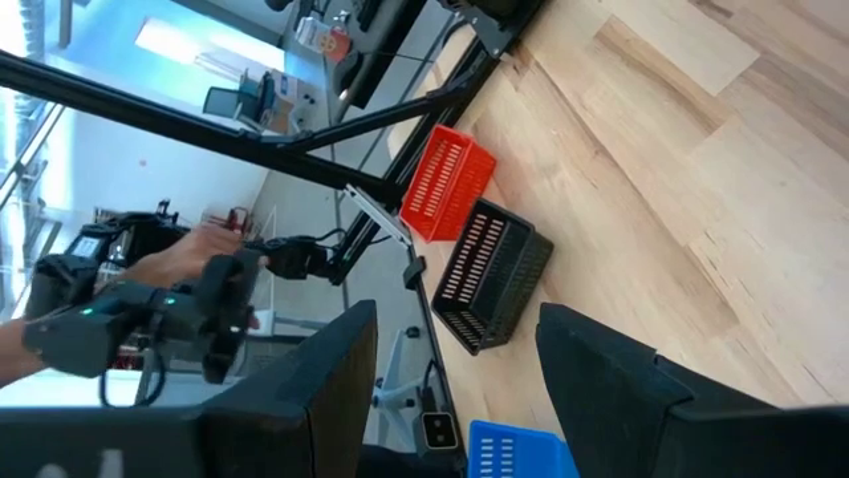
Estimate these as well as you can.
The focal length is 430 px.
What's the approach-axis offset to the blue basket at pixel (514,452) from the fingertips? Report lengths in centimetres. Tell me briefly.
I'd say 24.7 cm.
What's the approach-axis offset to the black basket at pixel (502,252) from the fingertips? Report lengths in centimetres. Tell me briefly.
I'd say 40.3 cm.
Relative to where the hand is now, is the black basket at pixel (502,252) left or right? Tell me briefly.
For the black basket at pixel (502,252), it's right.
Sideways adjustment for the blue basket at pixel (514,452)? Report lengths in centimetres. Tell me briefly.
8.4 cm to the right, approximately.
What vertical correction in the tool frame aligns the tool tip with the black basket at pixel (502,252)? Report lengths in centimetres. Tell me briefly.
The gripper should go 14.4 cm down.
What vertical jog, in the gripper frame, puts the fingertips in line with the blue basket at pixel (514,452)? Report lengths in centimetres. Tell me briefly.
It's 30.6 cm down.
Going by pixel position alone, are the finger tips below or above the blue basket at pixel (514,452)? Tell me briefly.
The finger tips appear above the blue basket at pixel (514,452) in the picture.
